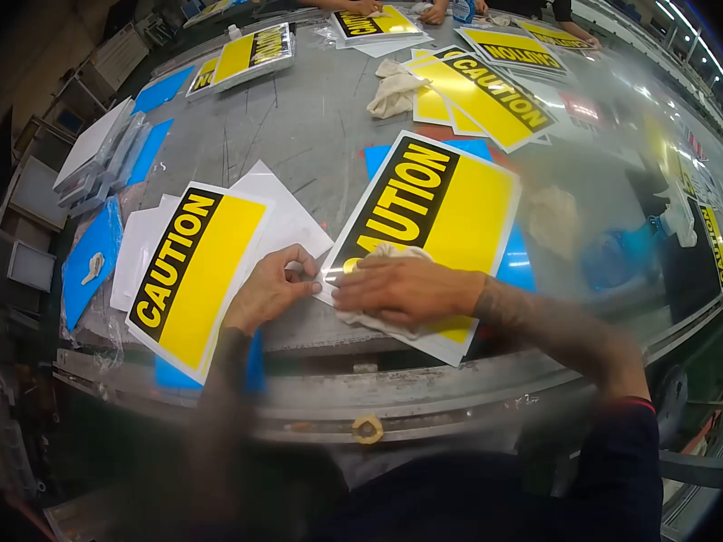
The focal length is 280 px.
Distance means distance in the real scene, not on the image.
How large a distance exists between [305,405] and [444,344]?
0.717 ft

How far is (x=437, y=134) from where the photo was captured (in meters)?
0.49

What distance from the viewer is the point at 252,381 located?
1.257ft

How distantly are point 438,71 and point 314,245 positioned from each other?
55.2cm

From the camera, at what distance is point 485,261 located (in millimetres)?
404

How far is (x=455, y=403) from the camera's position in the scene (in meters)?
0.33

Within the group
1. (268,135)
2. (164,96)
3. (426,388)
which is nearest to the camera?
(426,388)

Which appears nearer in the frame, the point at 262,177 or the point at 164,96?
the point at 262,177

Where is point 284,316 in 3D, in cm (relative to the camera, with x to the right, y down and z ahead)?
(-12.0, 7.1, 41.7)

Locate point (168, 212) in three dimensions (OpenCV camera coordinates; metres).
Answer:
(-0.425, -0.132, 0.497)

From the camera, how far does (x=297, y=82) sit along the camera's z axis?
596mm

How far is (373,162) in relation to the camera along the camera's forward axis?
486mm

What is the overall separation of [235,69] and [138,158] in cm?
39.1

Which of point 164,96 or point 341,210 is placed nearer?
point 341,210

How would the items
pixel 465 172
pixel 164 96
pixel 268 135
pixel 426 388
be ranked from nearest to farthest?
pixel 426 388, pixel 465 172, pixel 268 135, pixel 164 96

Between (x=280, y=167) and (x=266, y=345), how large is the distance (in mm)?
336

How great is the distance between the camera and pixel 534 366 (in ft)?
1.14

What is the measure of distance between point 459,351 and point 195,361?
1.426ft

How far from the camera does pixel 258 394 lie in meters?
0.37

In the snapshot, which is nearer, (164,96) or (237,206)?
(237,206)

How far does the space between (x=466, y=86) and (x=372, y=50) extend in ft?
0.98

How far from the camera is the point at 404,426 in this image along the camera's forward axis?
1.144 feet

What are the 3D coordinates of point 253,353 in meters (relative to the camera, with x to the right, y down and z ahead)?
(-0.171, 0.132, 0.404)
